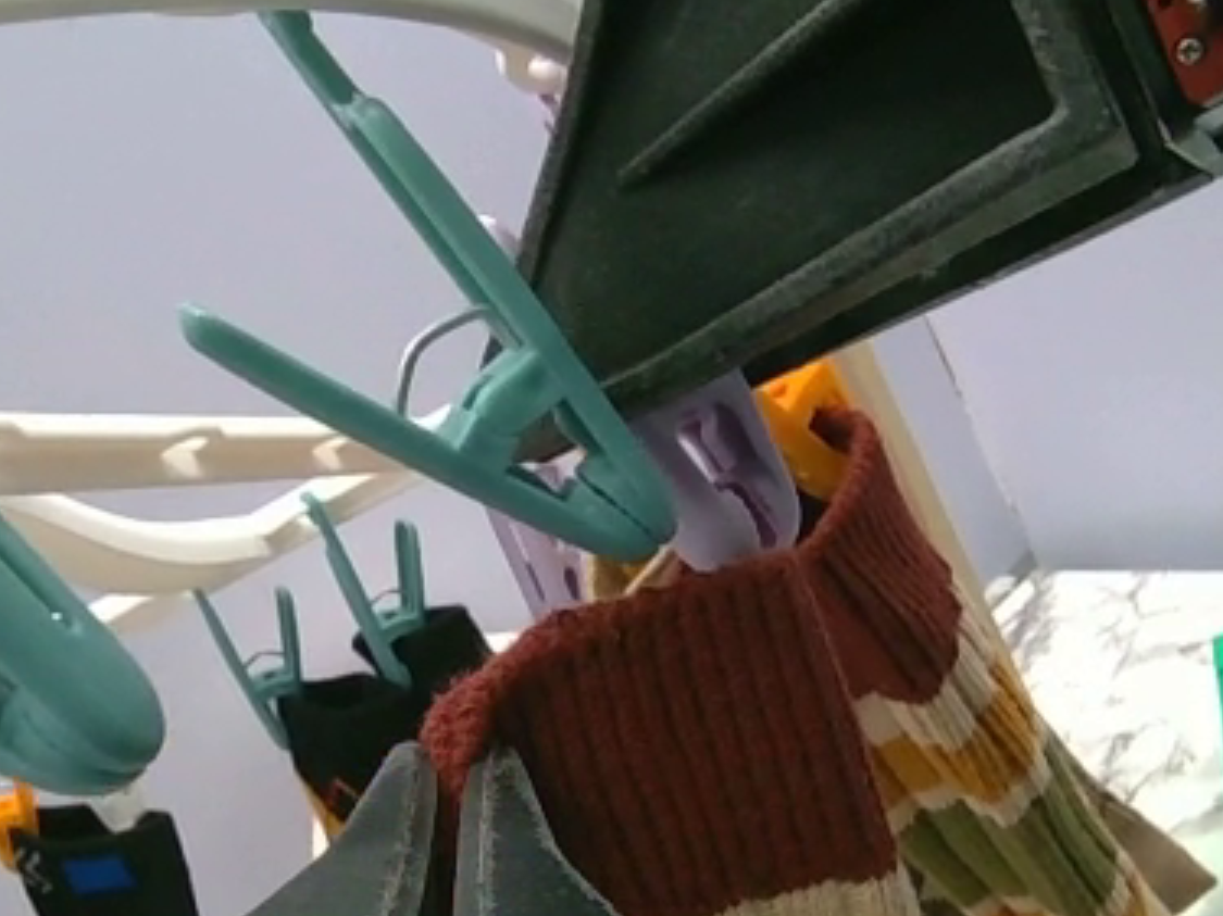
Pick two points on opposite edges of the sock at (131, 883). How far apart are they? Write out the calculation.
True span ≈ 5.5 cm
Endpoints: (37, 912), (187, 867)
Span in the image = sqrt((187 - 37)^2 + (912 - 867)^2) = 157 px
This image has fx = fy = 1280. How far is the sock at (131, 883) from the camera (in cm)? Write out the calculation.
Depth = focal length * true span / span in the image = 1280 * 5.5 / 157 = 44.8 cm
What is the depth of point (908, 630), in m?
0.189
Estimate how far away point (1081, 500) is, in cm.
94.8
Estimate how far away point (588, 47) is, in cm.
14.0
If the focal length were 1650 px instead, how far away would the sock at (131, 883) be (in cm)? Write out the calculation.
Depth = focal length * true span / span in the image = 1650 * 5.5 / 157 = 57.8 cm
